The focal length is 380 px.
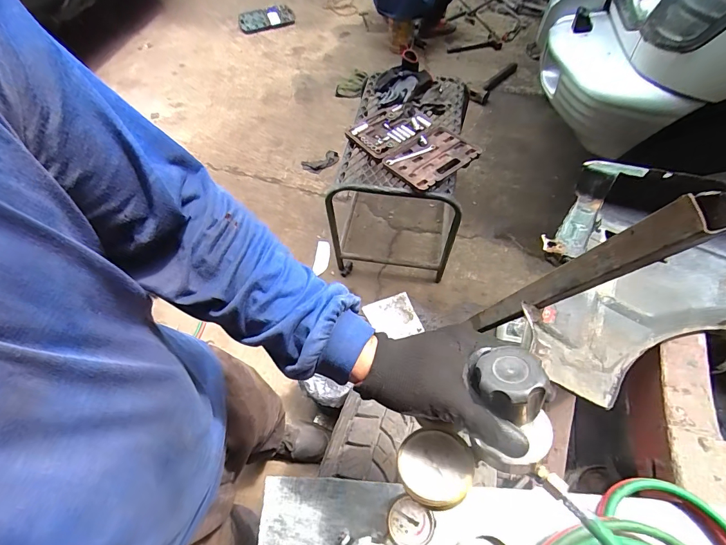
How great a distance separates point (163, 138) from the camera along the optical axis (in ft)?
1.054

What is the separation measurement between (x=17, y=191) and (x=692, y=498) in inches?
31.04

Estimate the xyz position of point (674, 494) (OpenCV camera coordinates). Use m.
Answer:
(0.429, 0.305, 0.521)

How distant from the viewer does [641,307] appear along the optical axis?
736mm

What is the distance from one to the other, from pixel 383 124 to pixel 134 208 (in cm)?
120.6

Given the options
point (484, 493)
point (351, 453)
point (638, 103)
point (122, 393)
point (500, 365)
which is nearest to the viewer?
point (122, 393)

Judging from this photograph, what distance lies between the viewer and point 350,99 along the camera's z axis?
233.5 centimetres

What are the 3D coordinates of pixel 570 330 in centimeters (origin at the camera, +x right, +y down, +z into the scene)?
(36.5, 10.1, 66.7)

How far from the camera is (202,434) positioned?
0.375 m

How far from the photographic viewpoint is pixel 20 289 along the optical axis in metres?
0.197

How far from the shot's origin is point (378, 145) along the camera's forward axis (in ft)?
4.214

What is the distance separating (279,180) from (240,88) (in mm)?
871

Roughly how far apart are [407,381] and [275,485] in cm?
32.8

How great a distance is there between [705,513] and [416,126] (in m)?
1.236

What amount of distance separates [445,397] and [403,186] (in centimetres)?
97.3

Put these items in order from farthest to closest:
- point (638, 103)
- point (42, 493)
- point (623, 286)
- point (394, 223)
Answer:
1. point (394, 223)
2. point (638, 103)
3. point (623, 286)
4. point (42, 493)

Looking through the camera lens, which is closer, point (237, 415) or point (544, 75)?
point (237, 415)

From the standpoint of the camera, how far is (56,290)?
8.61 inches

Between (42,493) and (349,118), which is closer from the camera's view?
(42,493)

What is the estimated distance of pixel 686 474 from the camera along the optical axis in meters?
0.588

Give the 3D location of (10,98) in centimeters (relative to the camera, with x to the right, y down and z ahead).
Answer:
(-19.6, -9.7, 21.1)

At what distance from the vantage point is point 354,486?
1.772 feet

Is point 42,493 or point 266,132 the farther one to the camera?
point 266,132
